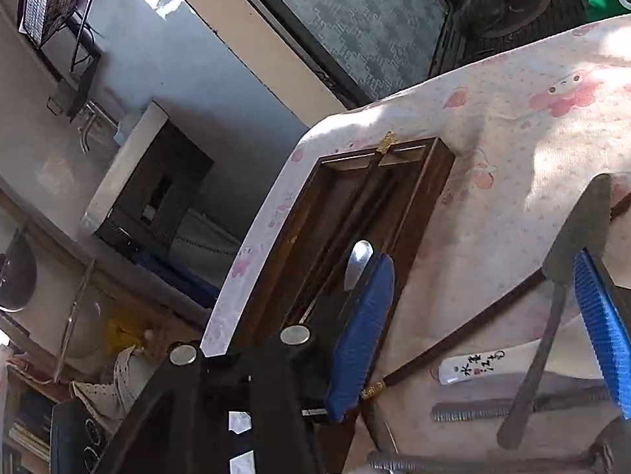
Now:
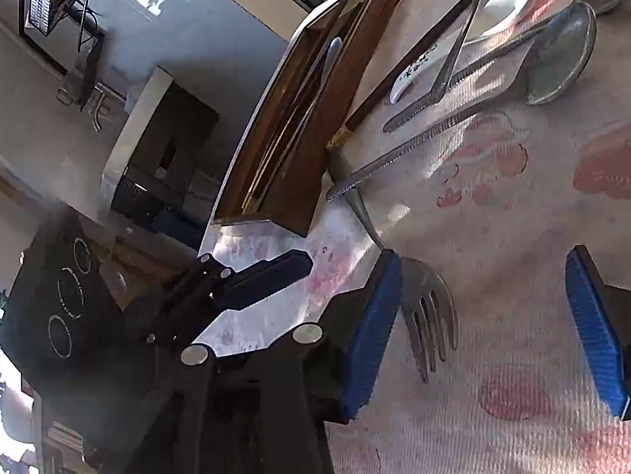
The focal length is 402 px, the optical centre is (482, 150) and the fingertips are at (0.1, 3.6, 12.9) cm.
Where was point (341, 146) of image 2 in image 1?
[377, 397]
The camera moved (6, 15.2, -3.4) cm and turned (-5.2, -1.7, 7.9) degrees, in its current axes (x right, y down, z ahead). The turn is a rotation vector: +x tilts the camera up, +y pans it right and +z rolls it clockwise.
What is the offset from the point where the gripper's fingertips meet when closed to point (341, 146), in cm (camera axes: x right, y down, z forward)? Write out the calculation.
In image 1: (377, 397)
Lens distortion: too large to triangulate
Estimated depth ≈ 27.5 cm
Right of the camera ≈ -10.1 cm
Down from the camera ≈ -0.3 cm
From the fingertips = (right, down, depth) - fingertips = (-10.1, -0.3, 27.5) - (0.1, 3.6, 12.9) = (-10.2, -3.9, 14.6) cm
Between the fingers? no
